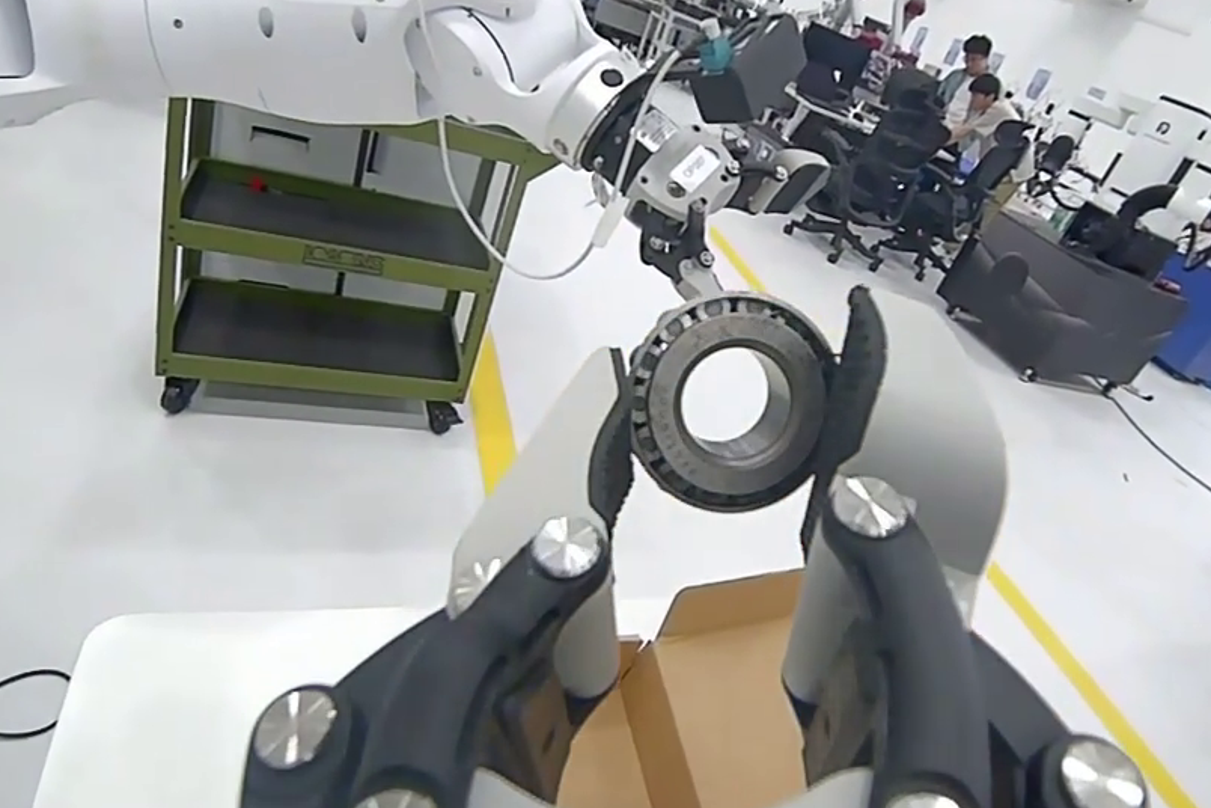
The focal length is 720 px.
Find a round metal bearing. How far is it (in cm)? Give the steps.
Location: (740, 472)
Edge pixels: (732, 294), (732, 510)
Size in the image = 510 - 294 = 216 px
Real size ≈ 3.7 cm
Distance from the camera = focal length × real size / size in the image = 720 × 3.7 / 216 = 12.3 cm
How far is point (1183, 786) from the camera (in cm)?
164.0
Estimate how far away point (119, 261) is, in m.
1.82
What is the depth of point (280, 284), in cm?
175.9
